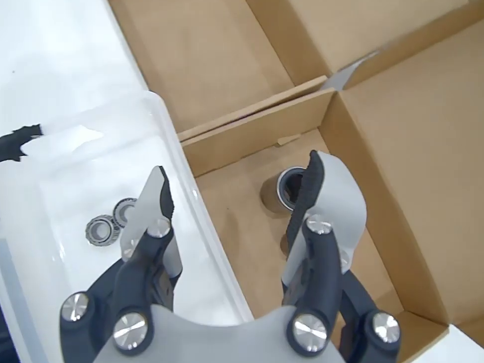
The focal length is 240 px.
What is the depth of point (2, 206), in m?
0.285
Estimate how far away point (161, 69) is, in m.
0.338
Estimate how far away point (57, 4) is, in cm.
34.3
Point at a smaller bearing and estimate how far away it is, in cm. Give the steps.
Pixel: (102, 229)
Edge pixels: (88, 240), (116, 222)
Size in pixels = √((116 - 88)² + (240 - 222)²) = 33 px
Real size ≈ 3.7 cm
Distance = focal length × real size / size in pixels = 240 × 3.7 / 33 = 26.9 cm
